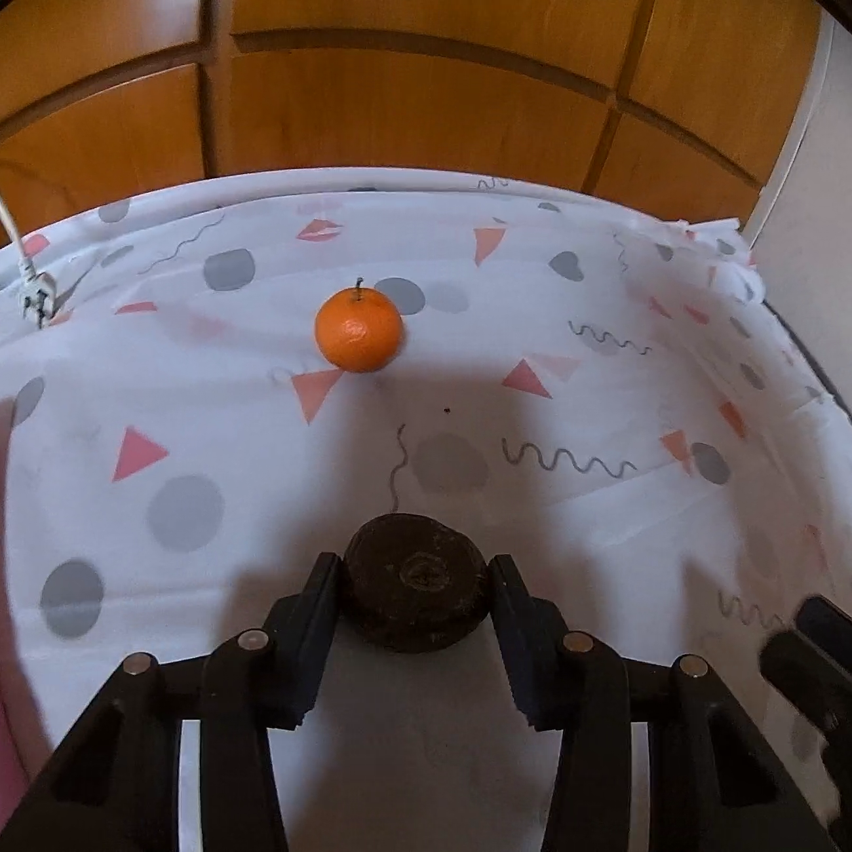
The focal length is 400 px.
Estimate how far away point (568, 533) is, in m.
0.149
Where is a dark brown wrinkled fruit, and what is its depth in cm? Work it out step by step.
Pixel: (415, 600)
Edge pixels: (343, 582), (488, 582)
Span in pixels = 488 - 343 = 145 px
Real span ≈ 4.0 cm
Depth = focal length * real span / span in pixels = 400 * 4.0 / 145 = 11.0 cm
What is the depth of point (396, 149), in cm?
28.4
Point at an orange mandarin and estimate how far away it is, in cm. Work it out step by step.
Pixel: (358, 331)
Edge pixels: (324, 357), (394, 303)
Span in pixels = sqrt((394 - 324)^2 + (357 - 303)^2) = 88 px
Real span ≈ 3.8 cm
Depth = focal length * real span / span in pixels = 400 * 3.8 / 88 = 17.3 cm
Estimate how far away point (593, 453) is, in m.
0.176
